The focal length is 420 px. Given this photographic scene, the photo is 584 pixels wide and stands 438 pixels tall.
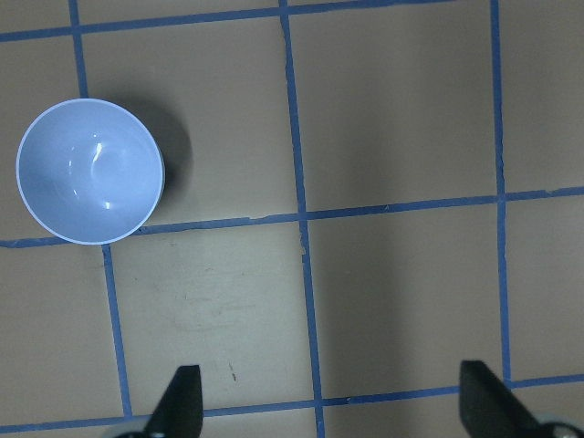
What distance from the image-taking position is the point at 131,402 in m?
0.530

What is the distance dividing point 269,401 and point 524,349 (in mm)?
327

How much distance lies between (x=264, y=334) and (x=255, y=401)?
0.089 m

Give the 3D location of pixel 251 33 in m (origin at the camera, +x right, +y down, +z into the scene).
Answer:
(-0.050, -0.216, 0.488)

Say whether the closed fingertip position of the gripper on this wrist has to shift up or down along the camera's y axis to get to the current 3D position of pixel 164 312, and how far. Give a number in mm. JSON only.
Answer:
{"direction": "down", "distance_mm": 55}

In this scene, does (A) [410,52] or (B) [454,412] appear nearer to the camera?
(A) [410,52]

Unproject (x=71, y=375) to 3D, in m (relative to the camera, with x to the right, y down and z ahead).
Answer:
(-0.277, 0.192, 0.525)

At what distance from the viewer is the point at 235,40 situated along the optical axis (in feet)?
1.602

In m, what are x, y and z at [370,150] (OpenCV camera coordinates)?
(0.091, -0.084, 0.503)

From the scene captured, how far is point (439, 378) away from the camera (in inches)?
21.03

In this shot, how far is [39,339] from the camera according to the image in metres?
0.519

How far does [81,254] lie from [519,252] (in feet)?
1.749

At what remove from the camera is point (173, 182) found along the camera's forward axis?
0.504 metres

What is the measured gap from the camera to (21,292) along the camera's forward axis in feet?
1.683

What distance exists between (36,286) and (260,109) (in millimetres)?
346

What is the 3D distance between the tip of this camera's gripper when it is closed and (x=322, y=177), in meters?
0.363

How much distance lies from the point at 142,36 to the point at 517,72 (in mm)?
439

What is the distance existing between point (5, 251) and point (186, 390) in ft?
1.617

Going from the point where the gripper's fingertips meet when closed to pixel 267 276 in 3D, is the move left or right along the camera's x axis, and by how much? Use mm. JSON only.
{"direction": "left", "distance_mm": 45}

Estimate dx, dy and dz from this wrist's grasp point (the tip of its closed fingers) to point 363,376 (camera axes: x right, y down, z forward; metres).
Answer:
(0.074, 0.138, 0.371)

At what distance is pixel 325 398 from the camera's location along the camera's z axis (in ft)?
1.751

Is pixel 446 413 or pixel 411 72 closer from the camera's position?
pixel 411 72

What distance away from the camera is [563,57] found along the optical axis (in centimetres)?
49.6

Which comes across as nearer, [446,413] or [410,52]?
[410,52]

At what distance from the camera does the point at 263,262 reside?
0.515 metres
